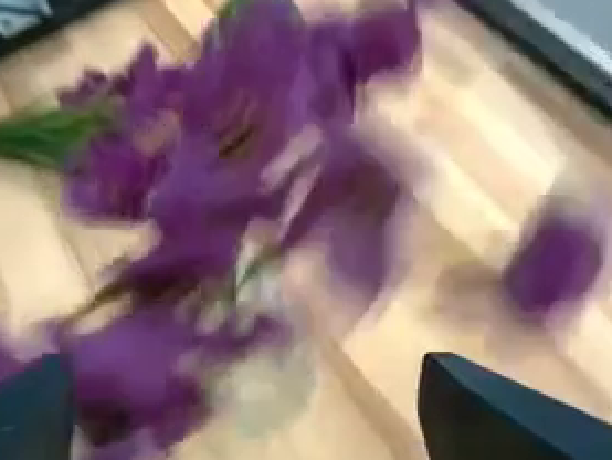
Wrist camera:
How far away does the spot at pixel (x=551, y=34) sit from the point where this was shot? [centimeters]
53.9 centimeters from the camera.
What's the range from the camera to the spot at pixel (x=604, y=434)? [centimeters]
Looks like 8.2 centimeters.
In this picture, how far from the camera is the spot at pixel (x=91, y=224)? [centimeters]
Roughly 50.9 centimeters.
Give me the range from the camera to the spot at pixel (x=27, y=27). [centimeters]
It's roughly 63.3 centimeters from the lens.
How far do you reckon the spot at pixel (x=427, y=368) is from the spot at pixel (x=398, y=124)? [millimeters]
About 433 millimeters, straight-line.
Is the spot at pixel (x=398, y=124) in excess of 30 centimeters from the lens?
Yep.
